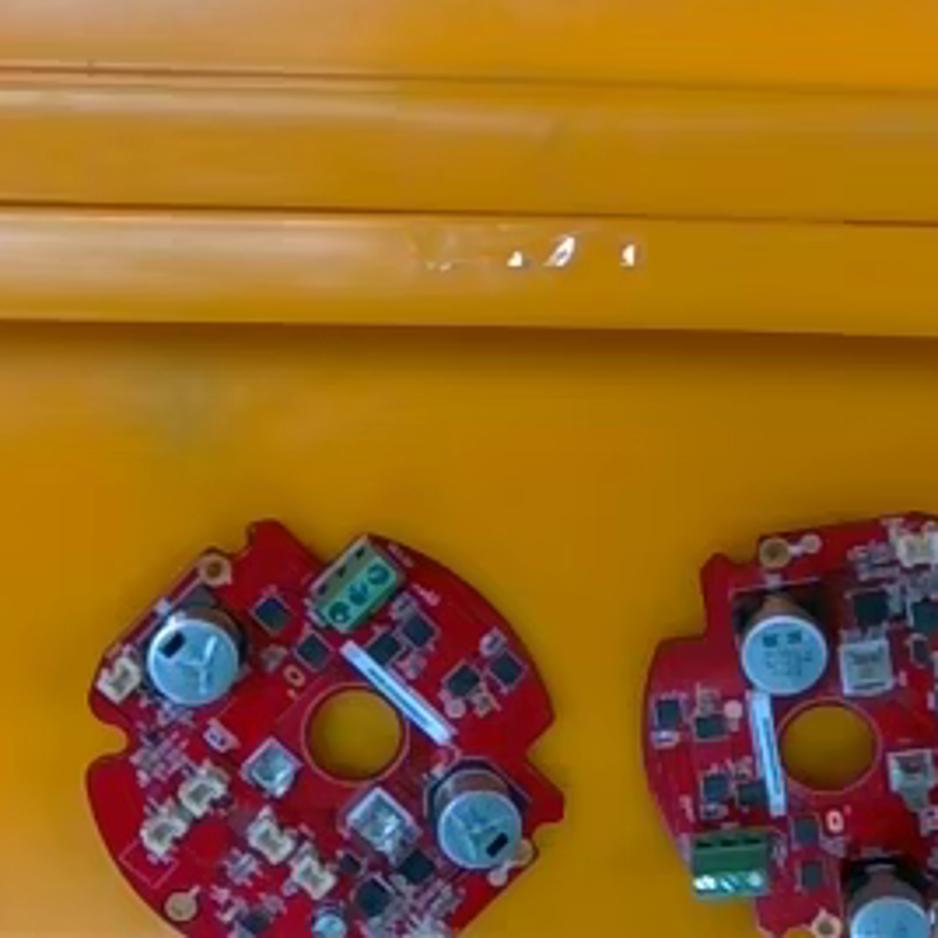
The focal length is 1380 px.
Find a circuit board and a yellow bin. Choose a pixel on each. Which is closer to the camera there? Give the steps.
Circuit board: at (215, 796), depth ≈ 26.8 cm
Yellow bin: at (106, 96), depth ≈ 18.1 cm
Comparison: 18.1 < 26.8
Closer: yellow bin
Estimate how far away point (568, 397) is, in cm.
25.9
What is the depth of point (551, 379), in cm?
25.8
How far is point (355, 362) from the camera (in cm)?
25.6
